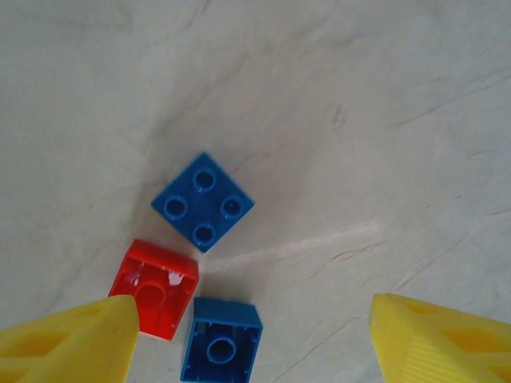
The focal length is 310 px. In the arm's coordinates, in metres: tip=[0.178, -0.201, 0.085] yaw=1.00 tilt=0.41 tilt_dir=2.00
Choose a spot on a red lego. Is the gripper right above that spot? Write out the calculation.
Red lego: at (155, 274)
Going straight down, the gripper lands at: (222, 248)
Gap right in the picture ~ -0.032 m
Gap up in the picture ~ -0.003 m
Picture right, in the arm's axes = (cos(yaw), sin(yaw)) = (cos(1.00), sin(1.00)) = (0.540, 0.841)
Picture up, in the arm's axes = (-sin(yaw), cos(yaw)) = (-0.841, 0.540)
Move = gap right * picture right + gap up * picture up = -0.032 * (0.540, 0.841) + (-0.003) * (-0.841, 0.540) = (-0.015, -0.029) m
Target = tip + move = (0.178, -0.201) + (-0.015, -0.029) = (0.163, -0.230) m
Length of the move = sqrt((-0.015)**2 + (-0.029)**2) = 0.033 m
Lined up (within 0.02 m)? 0.033 >= 0.02, so no
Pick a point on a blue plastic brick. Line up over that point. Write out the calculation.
Blue plastic brick: at (203, 203)
Going straight down, the gripper lands at: (222, 248)
Gap right in the picture ~ -0.011 m
Gap up in the picture ~ 0.026 m
Picture right, in the arm's axes = (cos(yaw), sin(yaw)) = (cos(1.00), sin(1.00)) = (0.540, 0.841)
Picture up, in the arm's axes = (-sin(yaw), cos(yaw)) = (-0.841, 0.540)
Move = gap right * picture right + gap up * picture up = -0.011 * (0.540, 0.841) + 0.026 * (-0.841, 0.540) = (-0.028, 0.005) m
Target = tip + move = (0.178, -0.201) + (-0.028, 0.005) = (0.150, -0.196) m
Length of the move = sqrt((-0.028)**2 + 0.005**2) = 0.028 m
Lined up to begin with (within 0.02 m)? 0.028 >= 0.02, so no
